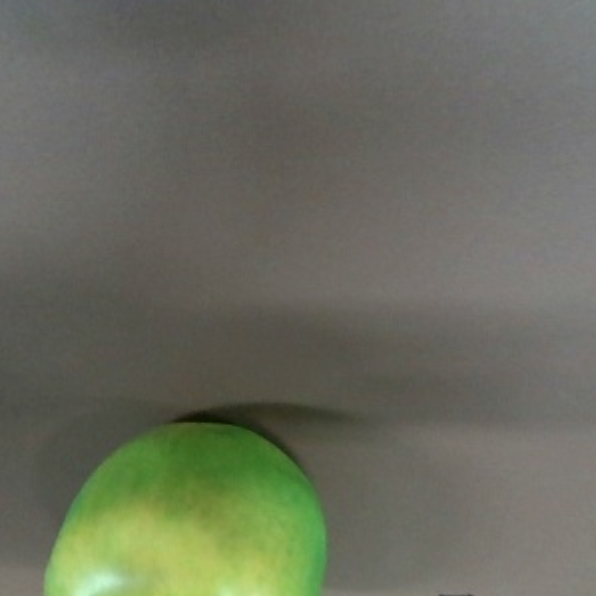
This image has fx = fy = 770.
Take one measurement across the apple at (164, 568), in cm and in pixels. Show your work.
Real size ≈ 7.8 cm
Opposite edges: (46, 568), (325, 568)
Size in pixels = 325 - 46 = 279 px
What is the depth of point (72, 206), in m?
0.207
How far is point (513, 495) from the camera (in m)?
0.238
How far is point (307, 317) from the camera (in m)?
0.215
